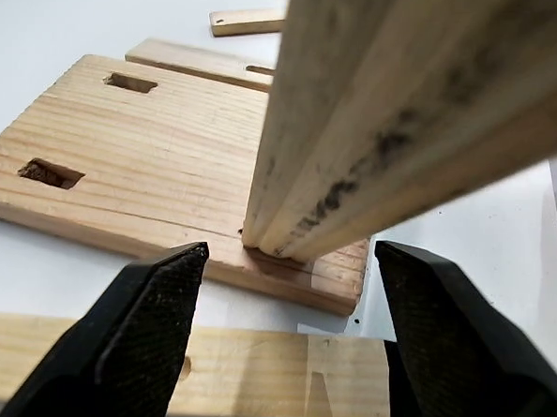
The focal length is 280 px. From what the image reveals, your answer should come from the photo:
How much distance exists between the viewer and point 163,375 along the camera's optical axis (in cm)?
6.7

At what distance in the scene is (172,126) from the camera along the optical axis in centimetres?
17.8

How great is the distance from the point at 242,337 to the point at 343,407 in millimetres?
50

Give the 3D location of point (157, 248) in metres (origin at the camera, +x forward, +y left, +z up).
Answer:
(0.135, 0.058, -0.019)

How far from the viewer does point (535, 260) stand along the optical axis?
6.75 inches

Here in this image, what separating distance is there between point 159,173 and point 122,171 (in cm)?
2.0

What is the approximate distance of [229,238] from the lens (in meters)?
0.14

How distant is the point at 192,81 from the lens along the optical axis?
0.680 ft

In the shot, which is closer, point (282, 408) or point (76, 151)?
point (282, 408)

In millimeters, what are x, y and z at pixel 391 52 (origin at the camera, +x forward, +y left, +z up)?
(40, -15, 21)

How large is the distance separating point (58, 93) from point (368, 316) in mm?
231

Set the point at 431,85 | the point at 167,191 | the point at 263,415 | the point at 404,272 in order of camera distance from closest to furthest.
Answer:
the point at 431,85 < the point at 404,272 < the point at 263,415 < the point at 167,191

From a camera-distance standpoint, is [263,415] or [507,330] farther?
[263,415]

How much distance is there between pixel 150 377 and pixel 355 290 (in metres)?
0.09

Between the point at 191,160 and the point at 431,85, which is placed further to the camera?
the point at 191,160

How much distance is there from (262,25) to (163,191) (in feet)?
0.72

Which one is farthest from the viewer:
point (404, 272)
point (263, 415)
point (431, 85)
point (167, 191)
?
point (167, 191)

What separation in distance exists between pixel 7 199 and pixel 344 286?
170mm

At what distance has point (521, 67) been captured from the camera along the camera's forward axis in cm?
3.3

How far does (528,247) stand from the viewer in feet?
0.58

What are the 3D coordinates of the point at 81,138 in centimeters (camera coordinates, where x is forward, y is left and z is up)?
(16.8, 11.2, 4.0)

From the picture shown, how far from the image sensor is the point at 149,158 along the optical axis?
6.35 inches

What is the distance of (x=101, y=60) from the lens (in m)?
0.21
